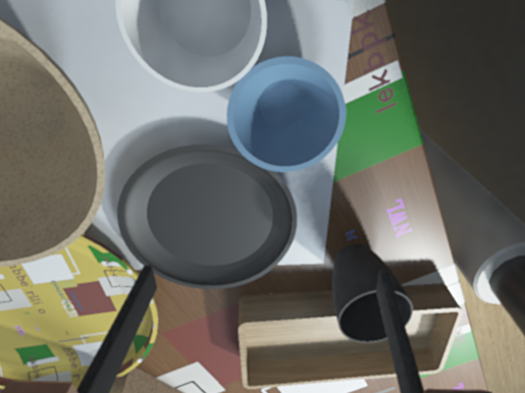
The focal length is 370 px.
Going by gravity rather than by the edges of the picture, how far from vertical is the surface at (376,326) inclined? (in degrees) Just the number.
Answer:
3
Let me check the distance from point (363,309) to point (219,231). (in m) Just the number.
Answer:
0.162
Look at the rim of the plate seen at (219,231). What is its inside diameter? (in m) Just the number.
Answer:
0.148
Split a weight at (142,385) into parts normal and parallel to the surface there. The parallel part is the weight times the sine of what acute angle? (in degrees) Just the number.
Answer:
90
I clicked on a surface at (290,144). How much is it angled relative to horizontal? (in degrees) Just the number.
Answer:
59
